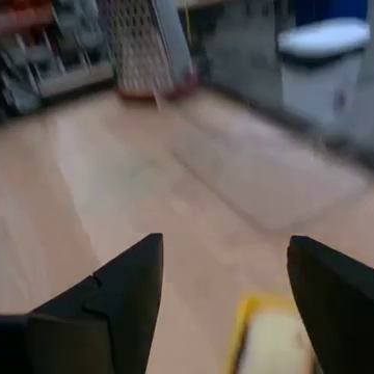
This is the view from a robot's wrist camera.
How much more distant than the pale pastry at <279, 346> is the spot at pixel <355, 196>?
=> 6.0 inches
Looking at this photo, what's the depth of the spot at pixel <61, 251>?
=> 13.3 inches
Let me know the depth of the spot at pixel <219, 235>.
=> 12.8 inches
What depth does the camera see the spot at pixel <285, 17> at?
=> 114.9 inches
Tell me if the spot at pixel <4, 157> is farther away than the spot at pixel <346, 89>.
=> nope
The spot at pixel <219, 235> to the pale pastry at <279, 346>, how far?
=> 5.7 inches
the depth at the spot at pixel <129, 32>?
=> 21.9 inches
